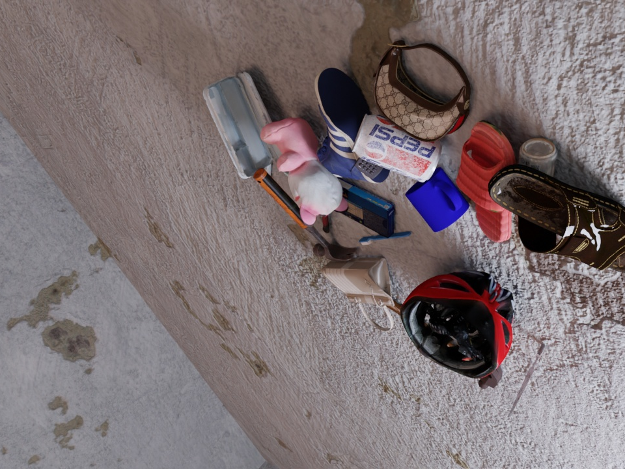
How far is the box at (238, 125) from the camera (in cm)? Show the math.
Edges: (225, 78), (269, 174)
Physical size across the view ≈ 21.7 cm
Apparent size = √((269 − 225)² + (174 − 78)²) = 106 px
Focal length ≈ 600 px
Distance = focal length × physical size ÷ apparent size = 600 × 21.7 ÷ 106 = 122.8 cm
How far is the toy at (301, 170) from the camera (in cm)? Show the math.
Edges: (279, 120), (327, 215)
Physical size across the view ≈ 21.0 cm
Apparent size = √((327 − 279)² + (215 − 120)²) = 106 px
Distance = focal length × physical size ÷ apparent size = 600 × 21.0 ÷ 106 = 118.9 cm
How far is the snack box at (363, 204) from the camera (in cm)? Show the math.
Edges: (340, 178), (392, 234)
Physical size across the view ≈ 16.1 cm
Apparent size = √((392 − 340)² + (234 − 178)²) = 76 px
Distance = focal length × physical size ÷ apparent size = 600 × 16.1 ÷ 76 = 127.1 cm
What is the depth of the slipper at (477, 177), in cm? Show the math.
Edges: (489, 123), (484, 233)
Physical size across the view ≈ 17.7 cm
Apparent size = √((489 − 484)² + (233 − 123)²) = 110 px
Distance = focal length × physical size ÷ apparent size = 600 × 17.7 ÷ 110 = 96.5 cm
